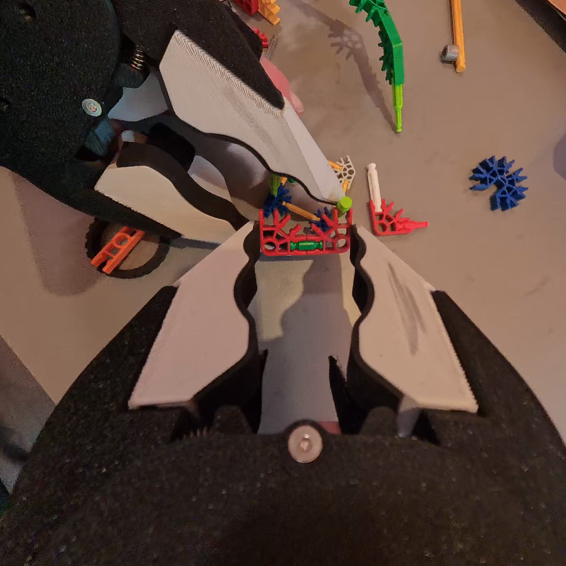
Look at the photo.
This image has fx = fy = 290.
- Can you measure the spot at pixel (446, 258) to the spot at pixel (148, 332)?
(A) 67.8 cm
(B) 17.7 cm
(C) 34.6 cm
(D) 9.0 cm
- B
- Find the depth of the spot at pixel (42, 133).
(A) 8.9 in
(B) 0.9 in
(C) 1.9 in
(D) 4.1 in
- D
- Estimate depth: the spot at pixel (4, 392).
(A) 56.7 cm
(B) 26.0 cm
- B
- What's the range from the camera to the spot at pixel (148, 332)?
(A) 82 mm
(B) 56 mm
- A
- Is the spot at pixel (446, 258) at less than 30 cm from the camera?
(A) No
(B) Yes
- B
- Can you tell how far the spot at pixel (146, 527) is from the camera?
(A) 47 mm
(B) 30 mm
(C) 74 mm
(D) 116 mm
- A
